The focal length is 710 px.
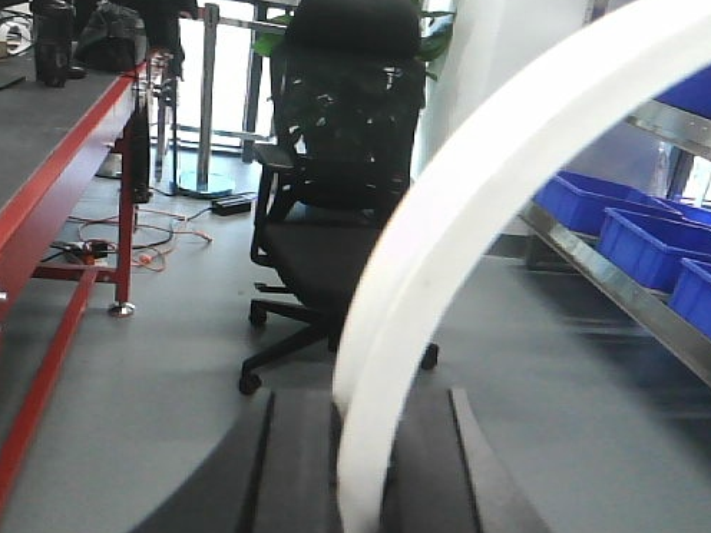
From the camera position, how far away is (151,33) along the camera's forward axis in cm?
264.1

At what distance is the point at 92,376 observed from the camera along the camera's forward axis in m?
2.027

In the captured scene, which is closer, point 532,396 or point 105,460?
point 105,460

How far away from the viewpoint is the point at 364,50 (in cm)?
219.4

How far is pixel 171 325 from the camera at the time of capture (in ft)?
7.748

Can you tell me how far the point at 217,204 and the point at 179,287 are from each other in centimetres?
89.6

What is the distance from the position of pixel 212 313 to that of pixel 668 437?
1.544m

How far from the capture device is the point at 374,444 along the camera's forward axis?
0.284 feet

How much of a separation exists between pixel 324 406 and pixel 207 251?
9.654ft

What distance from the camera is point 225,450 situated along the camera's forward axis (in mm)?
88

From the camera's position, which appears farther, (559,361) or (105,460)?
(559,361)

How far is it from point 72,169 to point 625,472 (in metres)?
1.701

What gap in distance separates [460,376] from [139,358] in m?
1.026

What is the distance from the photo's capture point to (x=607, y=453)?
6.971ft

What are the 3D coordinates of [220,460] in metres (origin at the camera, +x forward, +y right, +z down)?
(0.086, -0.016, 0.023)

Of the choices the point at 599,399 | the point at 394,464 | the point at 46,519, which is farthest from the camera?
the point at 599,399

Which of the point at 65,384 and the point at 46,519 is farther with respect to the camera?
the point at 65,384

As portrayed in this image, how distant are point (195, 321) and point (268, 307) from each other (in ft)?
0.825

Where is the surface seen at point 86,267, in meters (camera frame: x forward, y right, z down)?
(2.380, -0.906, 0.001)

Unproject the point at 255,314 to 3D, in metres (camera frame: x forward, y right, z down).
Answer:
(2.441, -0.345, 0.164)

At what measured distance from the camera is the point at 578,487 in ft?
6.426

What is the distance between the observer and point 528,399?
2.336 meters

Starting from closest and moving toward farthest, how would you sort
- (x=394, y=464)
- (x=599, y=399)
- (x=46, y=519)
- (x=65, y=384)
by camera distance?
(x=394, y=464) → (x=46, y=519) → (x=65, y=384) → (x=599, y=399)
